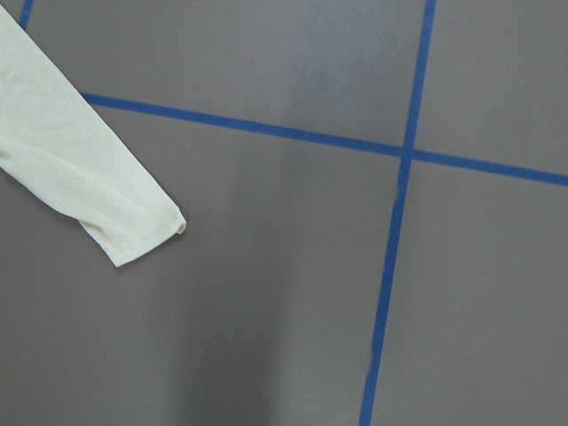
[request] Estimate how far the spot at pixel (376, 367) lies from the spot at pixel (50, 383) in the physical scene. Measure in inches. Just the number.
[reply] 11.7
[request] distance camera the spot at pixel (538, 358)
Measure in inches. Just the number.
[reply] 14.3
[request] What's the z-distance of the spot at pixel (376, 367) from the camera (inches)? Just the number.
[reply] 14.4
[request] How far away does the spot at pixel (548, 328) sit from the point where this was shot (inches)? Just the number.
[reply] 14.4
